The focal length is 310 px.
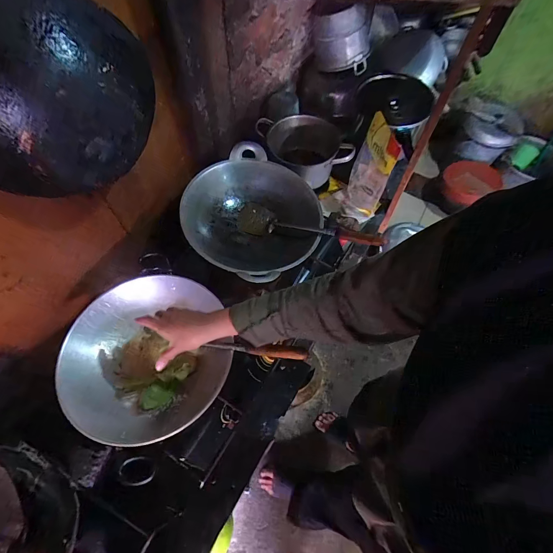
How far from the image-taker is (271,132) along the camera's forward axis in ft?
3.486

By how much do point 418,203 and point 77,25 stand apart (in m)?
1.972

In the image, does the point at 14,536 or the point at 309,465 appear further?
the point at 309,465

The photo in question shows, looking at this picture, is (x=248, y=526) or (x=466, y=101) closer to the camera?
(x=248, y=526)

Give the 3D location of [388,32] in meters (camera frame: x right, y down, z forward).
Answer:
(0.428, -0.932, 1.213)

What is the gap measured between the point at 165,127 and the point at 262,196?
0.296 m

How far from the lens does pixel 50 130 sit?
0.416m

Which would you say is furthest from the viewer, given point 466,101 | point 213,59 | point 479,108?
point 466,101

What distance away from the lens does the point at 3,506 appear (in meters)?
0.527

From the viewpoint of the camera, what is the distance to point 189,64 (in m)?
0.699

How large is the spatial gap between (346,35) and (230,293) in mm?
968

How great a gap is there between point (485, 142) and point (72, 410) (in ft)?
6.987

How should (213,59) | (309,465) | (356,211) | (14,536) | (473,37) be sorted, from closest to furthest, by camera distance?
(14,536)
(473,37)
(213,59)
(356,211)
(309,465)

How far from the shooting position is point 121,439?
0.549m

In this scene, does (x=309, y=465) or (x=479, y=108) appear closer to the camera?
(x=309, y=465)

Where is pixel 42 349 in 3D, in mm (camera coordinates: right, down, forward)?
(-516, 162, 670)

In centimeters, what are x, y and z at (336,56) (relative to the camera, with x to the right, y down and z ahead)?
(21.7, -79.1, 113.8)

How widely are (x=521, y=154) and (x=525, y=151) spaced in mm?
21

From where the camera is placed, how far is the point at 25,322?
63.1 cm

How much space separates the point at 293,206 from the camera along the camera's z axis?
0.886 meters

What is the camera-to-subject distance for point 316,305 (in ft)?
1.437

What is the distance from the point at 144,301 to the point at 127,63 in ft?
1.510

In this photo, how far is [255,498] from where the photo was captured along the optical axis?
1194 millimetres
